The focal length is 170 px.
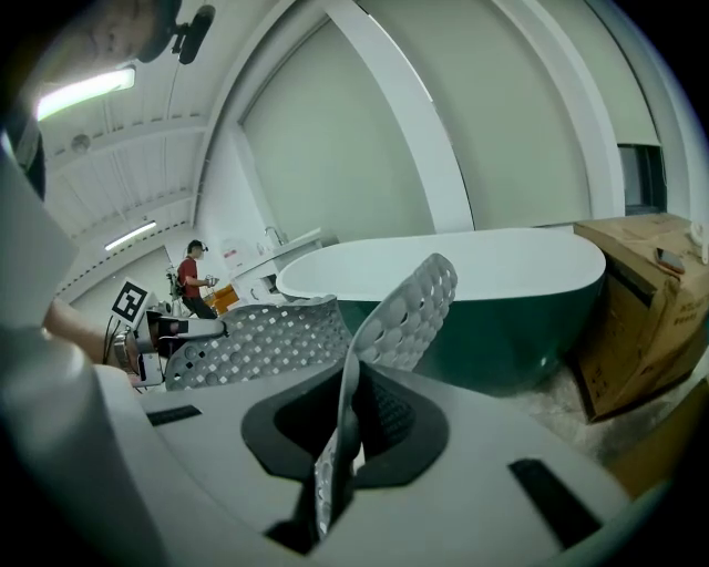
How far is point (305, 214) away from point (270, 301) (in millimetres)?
858

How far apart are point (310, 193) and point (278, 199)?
49.5cm

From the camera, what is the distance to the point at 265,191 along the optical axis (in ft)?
5.341

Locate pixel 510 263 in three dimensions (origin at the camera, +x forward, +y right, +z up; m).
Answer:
(0.571, 0.677, 0.077)

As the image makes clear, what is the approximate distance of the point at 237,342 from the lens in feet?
0.824

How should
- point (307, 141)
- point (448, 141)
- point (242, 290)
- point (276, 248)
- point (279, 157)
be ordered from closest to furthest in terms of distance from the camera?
point (448, 141) < point (276, 248) < point (307, 141) < point (279, 157) < point (242, 290)

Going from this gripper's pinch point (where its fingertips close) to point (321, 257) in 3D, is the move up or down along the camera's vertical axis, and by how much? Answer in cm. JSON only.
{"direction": "up", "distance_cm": 20.0}

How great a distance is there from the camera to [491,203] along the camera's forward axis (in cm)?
74.6

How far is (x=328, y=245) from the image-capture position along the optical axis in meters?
1.524

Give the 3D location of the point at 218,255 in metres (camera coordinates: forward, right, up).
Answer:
(3.007, -2.921, 0.546)

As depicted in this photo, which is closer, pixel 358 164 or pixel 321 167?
pixel 358 164

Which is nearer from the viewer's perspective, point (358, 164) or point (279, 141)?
point (358, 164)

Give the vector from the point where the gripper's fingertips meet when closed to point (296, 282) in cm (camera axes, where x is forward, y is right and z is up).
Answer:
(70.0, -28.2, 4.1)

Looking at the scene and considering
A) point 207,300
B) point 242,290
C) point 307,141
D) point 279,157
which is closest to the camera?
point 307,141

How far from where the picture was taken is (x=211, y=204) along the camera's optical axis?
2.248m

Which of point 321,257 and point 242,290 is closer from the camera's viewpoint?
point 321,257

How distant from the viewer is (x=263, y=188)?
63.82 inches

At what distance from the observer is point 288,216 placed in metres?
1.620

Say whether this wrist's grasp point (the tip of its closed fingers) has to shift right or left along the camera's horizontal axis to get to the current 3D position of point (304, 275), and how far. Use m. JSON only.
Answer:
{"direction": "left", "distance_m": 0.271}

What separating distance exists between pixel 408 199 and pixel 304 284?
82.7cm

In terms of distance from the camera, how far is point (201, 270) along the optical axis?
12.043 ft

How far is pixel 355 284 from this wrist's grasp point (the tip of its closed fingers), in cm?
93.4

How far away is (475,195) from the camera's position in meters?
0.775

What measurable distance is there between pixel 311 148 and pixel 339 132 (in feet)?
0.945

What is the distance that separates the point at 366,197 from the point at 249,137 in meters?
1.676

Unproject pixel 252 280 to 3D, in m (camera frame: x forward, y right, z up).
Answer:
(1.304, -0.877, -0.001)

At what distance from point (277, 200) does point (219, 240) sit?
199.0 cm
